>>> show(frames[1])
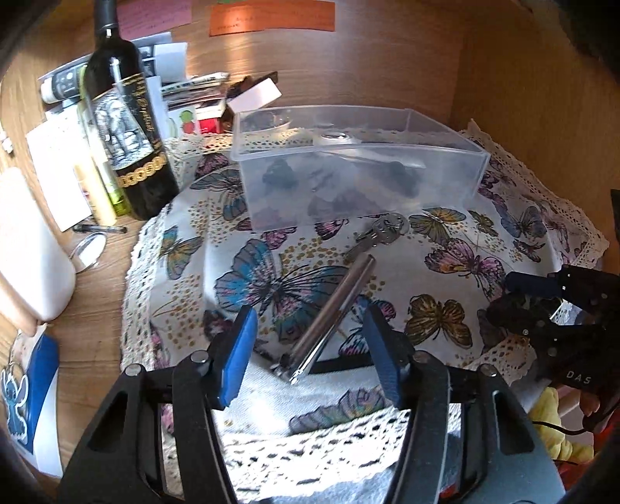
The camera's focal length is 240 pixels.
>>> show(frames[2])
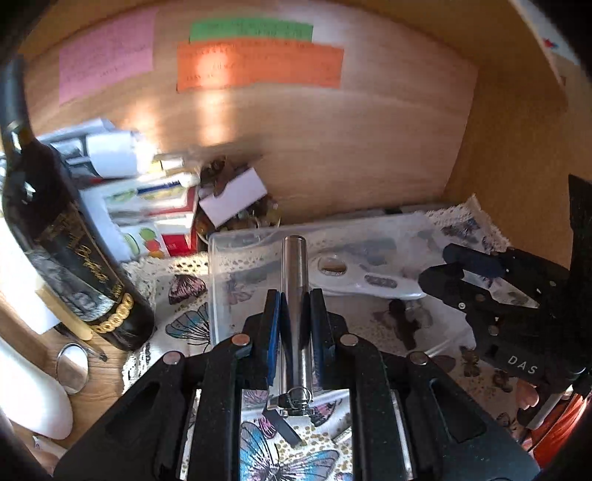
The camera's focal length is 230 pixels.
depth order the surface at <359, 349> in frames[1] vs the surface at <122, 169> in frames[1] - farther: surface at <122, 169> in frames[1]
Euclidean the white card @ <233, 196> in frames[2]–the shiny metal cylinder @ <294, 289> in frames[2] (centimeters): 15.3
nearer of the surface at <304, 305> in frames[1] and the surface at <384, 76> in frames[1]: surface at <304, 305> in frames[1]
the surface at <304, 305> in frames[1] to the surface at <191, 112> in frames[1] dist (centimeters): 26.2
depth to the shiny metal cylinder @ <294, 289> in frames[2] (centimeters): 12.2
